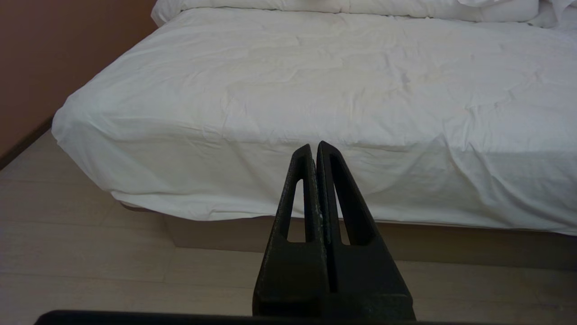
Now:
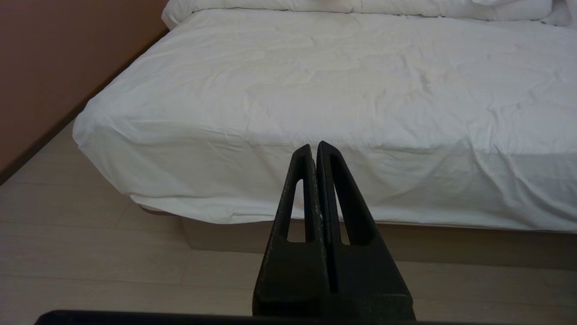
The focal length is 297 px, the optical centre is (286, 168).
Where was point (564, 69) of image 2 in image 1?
[545, 70]
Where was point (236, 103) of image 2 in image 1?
[214, 100]
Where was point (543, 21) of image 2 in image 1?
[530, 23]
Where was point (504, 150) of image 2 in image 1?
[479, 148]
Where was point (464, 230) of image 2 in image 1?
[446, 229]
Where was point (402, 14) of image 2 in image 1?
[390, 15]
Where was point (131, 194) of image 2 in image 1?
[112, 190]
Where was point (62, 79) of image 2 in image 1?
[52, 77]
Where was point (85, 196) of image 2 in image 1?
[72, 194]
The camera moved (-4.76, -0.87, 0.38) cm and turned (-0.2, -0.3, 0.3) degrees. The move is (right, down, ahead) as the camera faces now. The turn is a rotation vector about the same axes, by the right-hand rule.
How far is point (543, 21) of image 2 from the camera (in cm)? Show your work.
Match in image 1: (530, 23)
Lens distortion: too large to triangulate
Depth ≈ 131.8 cm
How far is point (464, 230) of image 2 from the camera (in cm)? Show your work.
Match in image 1: (446, 229)
Lens distortion: small
Corrected for the turn = (446, 229) rotated by (0.2, 0.3, -0.3) degrees = (448, 227)
Disparity in x = 448 - 464 = -16 px
Pixels from centre = 448 - 286 = 162 px
Depth = (focal length × move right - pixels from centre × move ahead) / disparity = (297 × (-4.76) - 162 × 0.38) / (-16) = (-1413.72 - 61.56) / (-16) = -1475.28 / (-16) = 92.2 cm
